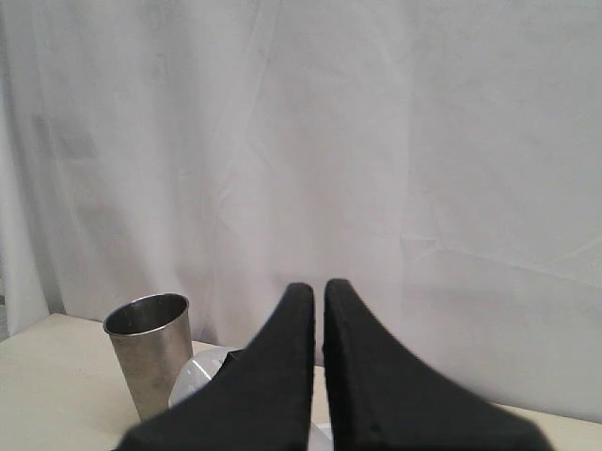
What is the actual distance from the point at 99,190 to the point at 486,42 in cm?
56.3

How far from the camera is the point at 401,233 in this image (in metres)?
0.522

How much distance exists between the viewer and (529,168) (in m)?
0.446

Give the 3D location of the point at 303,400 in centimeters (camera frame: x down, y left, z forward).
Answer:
(2.7, 0.0, 6.6)

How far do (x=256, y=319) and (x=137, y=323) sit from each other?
0.568ft

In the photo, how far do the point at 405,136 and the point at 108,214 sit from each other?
473 millimetres

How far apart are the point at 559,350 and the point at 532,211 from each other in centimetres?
15.5

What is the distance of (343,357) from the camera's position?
80mm

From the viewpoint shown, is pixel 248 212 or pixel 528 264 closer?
pixel 528 264

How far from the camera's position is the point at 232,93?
555 millimetres

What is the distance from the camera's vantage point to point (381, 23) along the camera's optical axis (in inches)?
18.03

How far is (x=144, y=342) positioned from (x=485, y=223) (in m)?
0.369

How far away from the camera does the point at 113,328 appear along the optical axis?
1.667 ft

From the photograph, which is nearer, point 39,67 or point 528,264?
point 528,264

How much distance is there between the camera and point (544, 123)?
428 mm

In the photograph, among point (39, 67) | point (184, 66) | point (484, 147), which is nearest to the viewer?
point (484, 147)

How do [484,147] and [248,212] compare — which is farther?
[248,212]

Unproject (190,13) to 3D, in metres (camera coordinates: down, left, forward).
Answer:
(-0.226, 0.127, 0.544)

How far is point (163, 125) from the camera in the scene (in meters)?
0.615

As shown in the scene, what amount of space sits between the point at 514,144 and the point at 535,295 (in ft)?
0.524

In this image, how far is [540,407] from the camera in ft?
1.688

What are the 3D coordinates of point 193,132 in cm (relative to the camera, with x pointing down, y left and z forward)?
(-9.7, 13.7, 59.8)

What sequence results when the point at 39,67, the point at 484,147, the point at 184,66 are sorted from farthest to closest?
1. the point at 39,67
2. the point at 184,66
3. the point at 484,147
